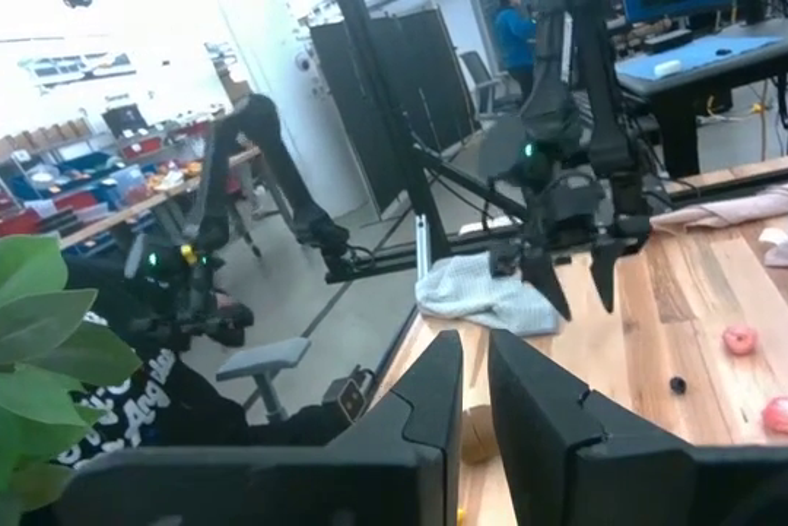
- How far would my fingertips travel in a straight line to get to the small dark berry at <679, 385> in cm? Use a full sentence.
- The gap from the gripper tips to the small dark berry at <679, 385> is around 44.7 cm.
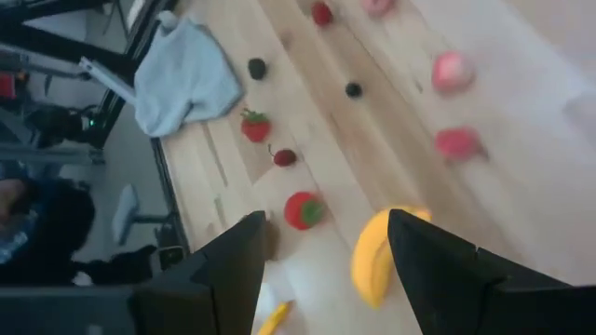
- How far would my fingertips travel in a straight line to get to the yellow banana at <373, 265> in cm? Use a full sentence.
- The gap from the gripper tips to the yellow banana at <373, 265> is around 15.7 cm.
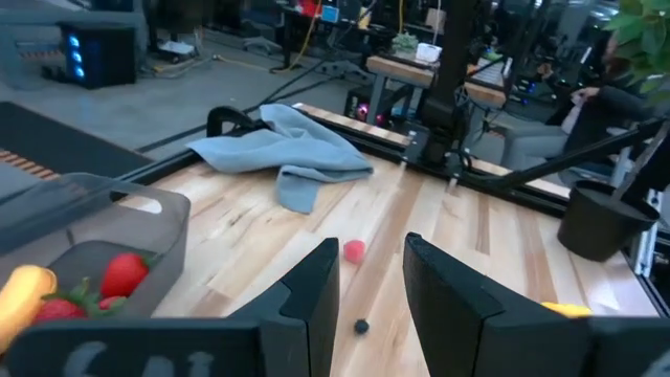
- How far would my fingertips travel in a straight line to get to the smooth curved yellow banana at <31, 283> in cm? Use a full sentence.
- The gap from the gripper tips to the smooth curved yellow banana at <31, 283> is around 32.8 cm.
